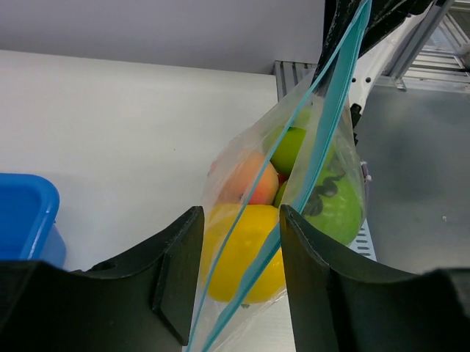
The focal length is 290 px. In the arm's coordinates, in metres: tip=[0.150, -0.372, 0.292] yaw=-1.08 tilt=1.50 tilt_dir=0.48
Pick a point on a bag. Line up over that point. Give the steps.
Bag: pixel (239, 267)
Spot straight below the gripper: (235, 254)
Error right in the image ~ 0.003 m
Error up in the image ~ -0.007 m
Image right, in the arm's axes = (cos(yaw), sin(yaw)) = (cos(-1.08), sin(-1.08)) = (0.471, -0.882)
Image up, in the arm's axes = (-sin(yaw), cos(yaw)) = (0.882, 0.471)
Move = error right * image right + error up * image up = 0.003 * (0.471, -0.882) + (-0.007) * (0.882, 0.471) = (-0.005, -0.006) m
Goal = tip + move = (0.150, -0.372) + (-0.005, -0.006) = (0.145, -0.378) m
Length of the move = sqrt((-0.005)**2 + (-0.006)**2) = 0.008 m
Lined up before moving (within 0.02 m)? 0.008 < 0.02, so yes
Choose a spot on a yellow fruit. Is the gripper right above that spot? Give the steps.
Yellow fruit: pixel (258, 219)
Spot straight below the gripper: (235, 254)
Error right in the image ~ 0.015 m
Error up in the image ~ 0.025 m
Image right, in the arm's axes = (cos(yaw), sin(yaw)) = (cos(-1.08), sin(-1.08)) = (0.471, -0.882)
Image up, in the arm's axes = (-sin(yaw), cos(yaw)) = (0.882, 0.471)
Move = error right * image right + error up * image up = 0.015 * (0.471, -0.882) + 0.025 * (0.882, 0.471) = (0.029, -0.001) m
Goal = tip + move = (0.150, -0.372) + (0.029, -0.001) = (0.179, -0.373) m
Length of the move = sqrt(0.029**2 + (-0.001)**2) = 0.029 m
Lined up (within 0.02 m)? 0.029 >= 0.02, so no
